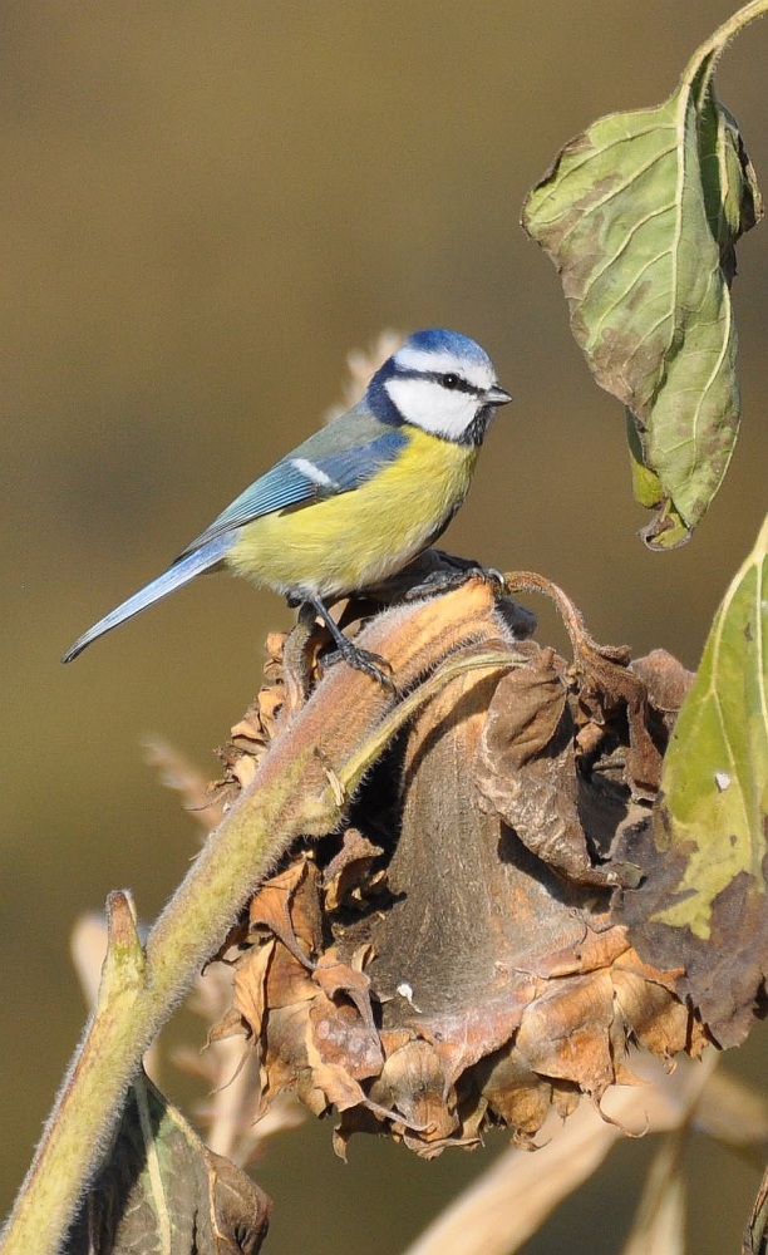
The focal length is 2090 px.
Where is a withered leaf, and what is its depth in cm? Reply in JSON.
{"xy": [537, 768], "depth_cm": 42.6}
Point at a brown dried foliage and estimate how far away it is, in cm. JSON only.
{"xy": [464, 891], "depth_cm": 44.0}
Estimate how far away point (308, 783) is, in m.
0.42
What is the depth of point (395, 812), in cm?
45.2
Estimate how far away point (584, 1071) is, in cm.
41.8
